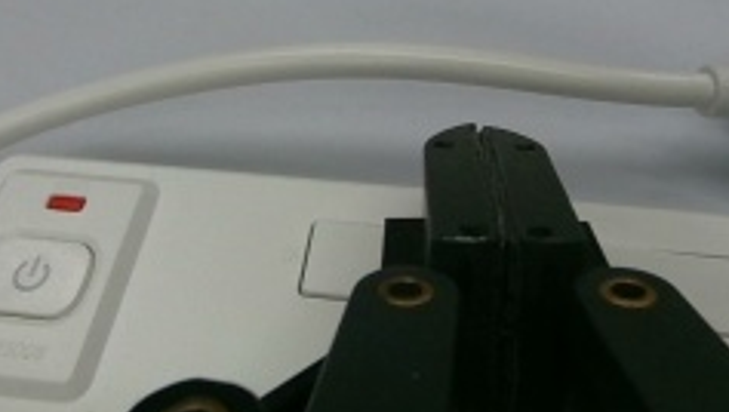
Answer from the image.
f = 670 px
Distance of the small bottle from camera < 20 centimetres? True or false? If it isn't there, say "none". none
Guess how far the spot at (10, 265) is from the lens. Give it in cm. 11.8
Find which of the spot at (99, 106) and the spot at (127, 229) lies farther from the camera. spot at (99, 106)
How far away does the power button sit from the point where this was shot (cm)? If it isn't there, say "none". 11.6
